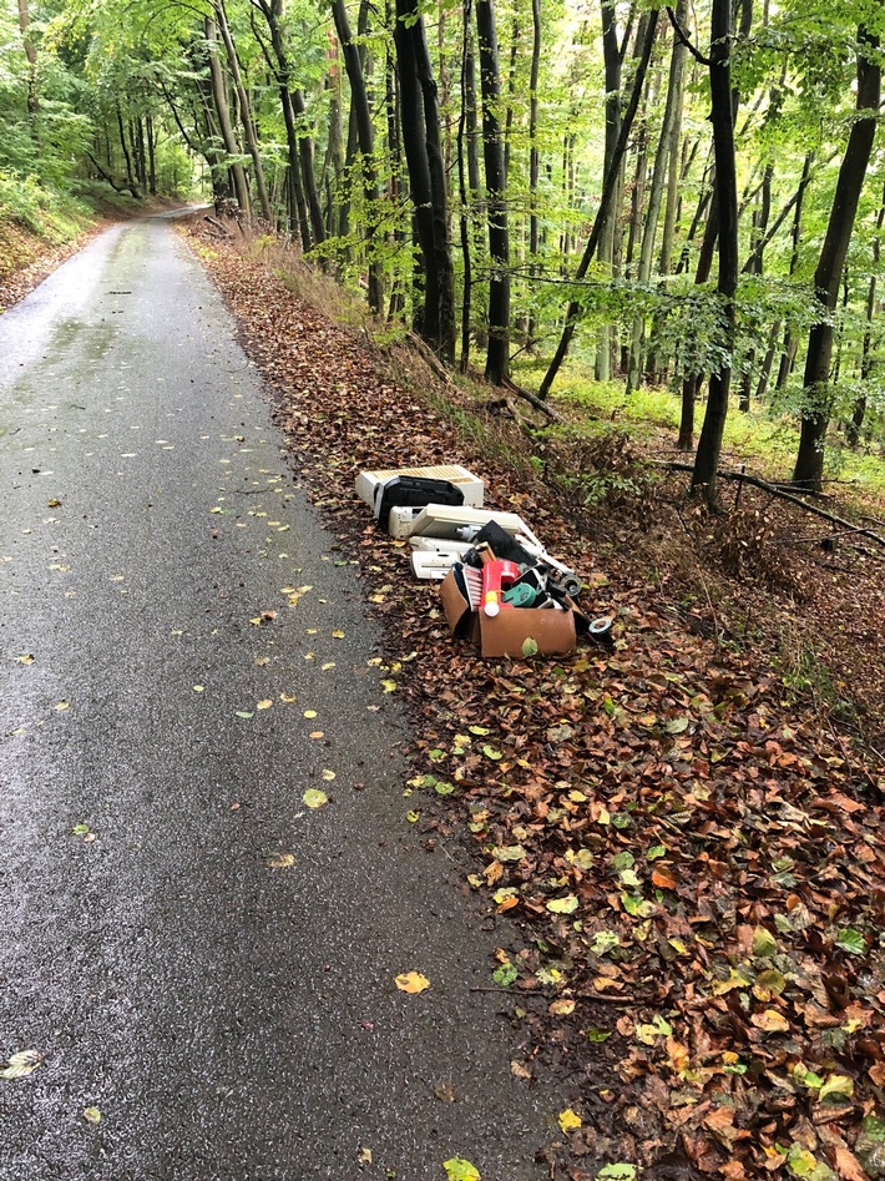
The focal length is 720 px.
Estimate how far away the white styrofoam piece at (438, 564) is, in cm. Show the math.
Endpoints: (410, 559), (459, 560)
True size: about 40.1 cm
Apparent size = sqrt((459 - 410)^2 + (560 - 559)^2) = 49 px
Distance from the camera = focal length * true size / apparent size = 720 * 40.1 / 49 = 589.2 cm
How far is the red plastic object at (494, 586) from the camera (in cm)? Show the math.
Endpoints: (510, 561), (484, 614)
True size: about 40.3 cm
Apparent size = sqrt((510 - 484)^2 + (614 - 561)^2) = 59 px
Distance from the camera = focal length * true size / apparent size = 720 * 40.3 / 59 = 491.8 cm
